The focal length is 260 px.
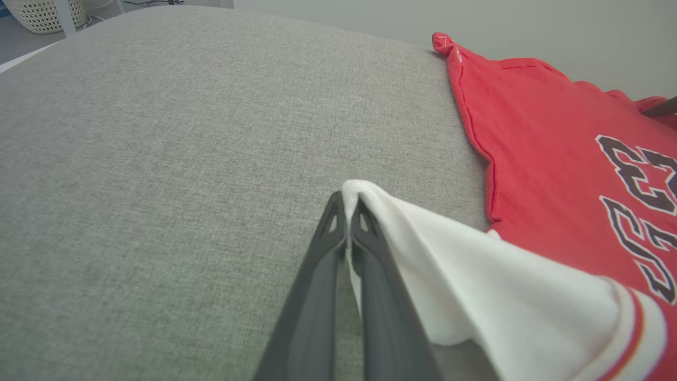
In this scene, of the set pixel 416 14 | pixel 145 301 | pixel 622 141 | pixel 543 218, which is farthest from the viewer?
pixel 416 14

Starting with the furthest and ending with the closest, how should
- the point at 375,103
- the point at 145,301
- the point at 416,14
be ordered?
the point at 416,14
the point at 375,103
the point at 145,301

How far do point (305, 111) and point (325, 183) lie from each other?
0.210ft

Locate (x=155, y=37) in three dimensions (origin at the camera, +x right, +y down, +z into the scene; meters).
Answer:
(-0.170, -0.135, 0.233)

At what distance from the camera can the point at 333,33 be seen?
286 mm

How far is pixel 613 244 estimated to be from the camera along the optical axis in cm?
14.3

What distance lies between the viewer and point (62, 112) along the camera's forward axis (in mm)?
156

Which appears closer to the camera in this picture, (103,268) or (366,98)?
(103,268)

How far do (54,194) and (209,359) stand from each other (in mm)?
113

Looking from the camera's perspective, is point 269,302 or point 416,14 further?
point 416,14

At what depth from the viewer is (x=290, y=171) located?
0.146 m

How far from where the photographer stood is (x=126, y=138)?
147 millimetres

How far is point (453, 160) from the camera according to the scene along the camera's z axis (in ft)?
0.555

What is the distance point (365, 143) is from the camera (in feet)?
0.551

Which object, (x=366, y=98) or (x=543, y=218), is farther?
(x=366, y=98)

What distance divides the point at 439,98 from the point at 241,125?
0.526 feet

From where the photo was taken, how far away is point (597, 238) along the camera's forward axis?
0.143 m

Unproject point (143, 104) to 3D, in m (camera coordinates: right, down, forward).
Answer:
(-0.129, -0.051, 0.167)

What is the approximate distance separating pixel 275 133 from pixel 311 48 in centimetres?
13.0

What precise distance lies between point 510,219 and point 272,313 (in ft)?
0.428

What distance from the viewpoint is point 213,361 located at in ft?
0.302

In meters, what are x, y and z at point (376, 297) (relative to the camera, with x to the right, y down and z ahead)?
(0.010, 0.028, 0.063)

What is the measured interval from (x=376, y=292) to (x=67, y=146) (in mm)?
185
